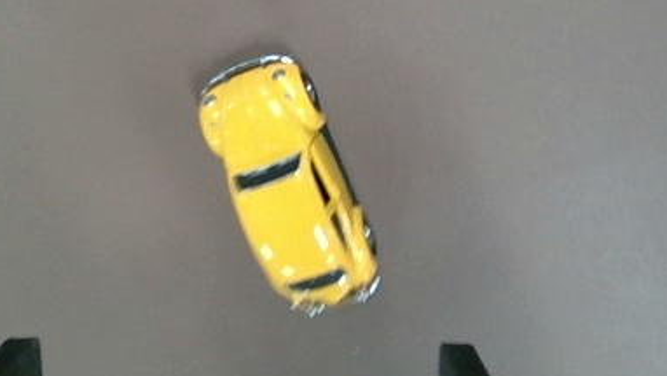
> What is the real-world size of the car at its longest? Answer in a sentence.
It comes to about 10.7 centimetres.
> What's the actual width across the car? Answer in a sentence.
That'd be about 4.9 centimetres.
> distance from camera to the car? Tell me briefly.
Roughly 26.3 centimetres.
